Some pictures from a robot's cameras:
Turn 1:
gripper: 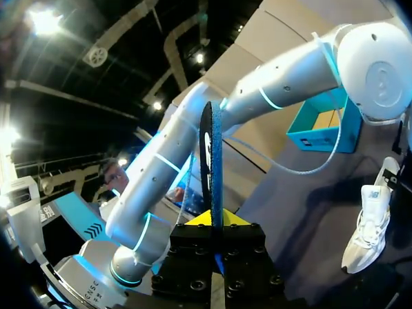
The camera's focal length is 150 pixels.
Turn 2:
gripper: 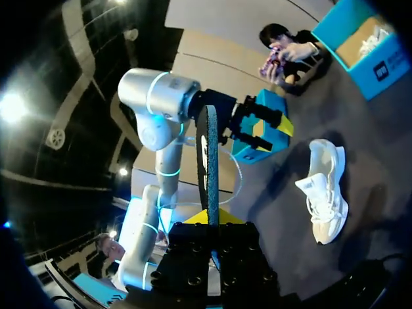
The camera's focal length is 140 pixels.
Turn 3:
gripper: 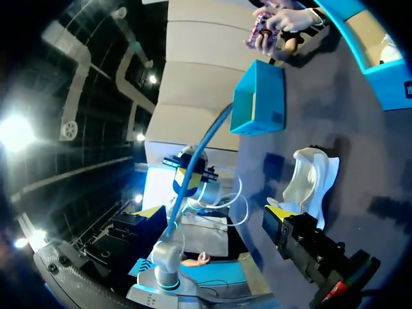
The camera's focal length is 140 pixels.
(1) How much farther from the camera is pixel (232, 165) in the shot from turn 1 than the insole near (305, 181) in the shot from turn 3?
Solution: 1.64 m
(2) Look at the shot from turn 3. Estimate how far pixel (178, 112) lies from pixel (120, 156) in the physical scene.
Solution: 3.99 m
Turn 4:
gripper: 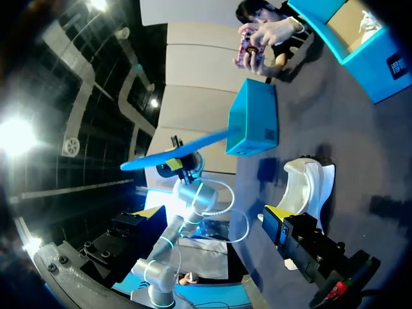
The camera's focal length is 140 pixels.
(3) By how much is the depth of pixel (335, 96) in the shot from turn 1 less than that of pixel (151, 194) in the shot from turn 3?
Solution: 1.35 m
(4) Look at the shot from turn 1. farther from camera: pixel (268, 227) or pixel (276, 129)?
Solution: Pixel (276, 129)
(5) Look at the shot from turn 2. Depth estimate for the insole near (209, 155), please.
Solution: 0.09 m
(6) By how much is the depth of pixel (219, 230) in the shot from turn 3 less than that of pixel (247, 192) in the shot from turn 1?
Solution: 1.00 m
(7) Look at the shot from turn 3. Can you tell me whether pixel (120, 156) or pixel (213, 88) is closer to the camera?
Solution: Pixel (213, 88)
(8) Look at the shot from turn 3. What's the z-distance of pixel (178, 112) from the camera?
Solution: 2.06 m
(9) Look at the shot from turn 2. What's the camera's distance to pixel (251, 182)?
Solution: 0.78 m
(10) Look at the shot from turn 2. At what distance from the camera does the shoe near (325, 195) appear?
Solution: 0.21 m
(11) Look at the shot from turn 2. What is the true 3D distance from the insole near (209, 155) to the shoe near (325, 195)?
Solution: 0.30 m
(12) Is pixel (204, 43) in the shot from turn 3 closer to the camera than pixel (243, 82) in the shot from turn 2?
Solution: Yes
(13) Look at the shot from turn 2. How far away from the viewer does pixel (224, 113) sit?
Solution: 0.24 m
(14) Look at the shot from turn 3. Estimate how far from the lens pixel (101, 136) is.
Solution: 3.23 m
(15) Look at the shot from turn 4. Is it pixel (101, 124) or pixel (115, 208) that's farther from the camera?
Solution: Pixel (115, 208)
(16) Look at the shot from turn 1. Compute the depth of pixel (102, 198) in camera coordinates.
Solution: 5.00 m
